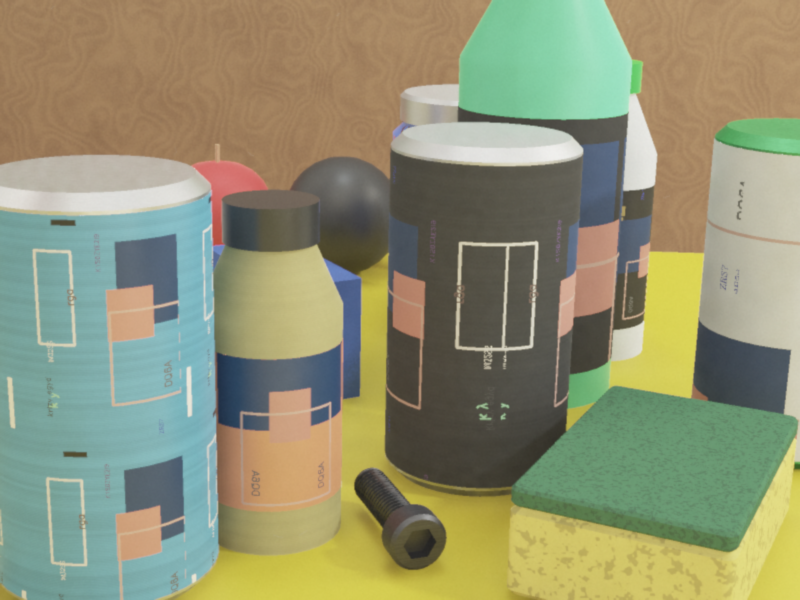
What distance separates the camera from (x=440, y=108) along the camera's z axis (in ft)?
1.91

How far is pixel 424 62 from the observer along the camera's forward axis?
40.25 inches

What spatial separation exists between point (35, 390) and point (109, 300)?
3.3 cm

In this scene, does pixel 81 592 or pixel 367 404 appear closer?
pixel 81 592

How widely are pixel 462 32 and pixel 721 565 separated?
0.73 meters

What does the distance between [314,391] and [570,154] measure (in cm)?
11.7

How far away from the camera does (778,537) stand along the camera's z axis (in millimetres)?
419

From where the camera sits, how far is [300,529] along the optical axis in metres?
0.40

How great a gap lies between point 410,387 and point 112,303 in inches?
5.35

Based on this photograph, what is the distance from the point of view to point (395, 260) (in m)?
0.44

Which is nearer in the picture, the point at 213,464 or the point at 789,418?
the point at 213,464

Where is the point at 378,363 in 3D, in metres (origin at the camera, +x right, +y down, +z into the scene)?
(-0.010, 0.029, 0.580)

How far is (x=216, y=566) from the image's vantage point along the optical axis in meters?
0.39

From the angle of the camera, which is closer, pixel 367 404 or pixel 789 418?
pixel 789 418

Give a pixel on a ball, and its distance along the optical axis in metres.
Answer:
(349, 210), 0.691 metres

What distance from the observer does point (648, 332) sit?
0.63 meters

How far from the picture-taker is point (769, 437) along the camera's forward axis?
0.41 metres

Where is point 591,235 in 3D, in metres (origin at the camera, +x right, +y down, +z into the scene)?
(0.077, -0.026, 0.512)

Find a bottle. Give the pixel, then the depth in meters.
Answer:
(276, 377), 0.383 meters
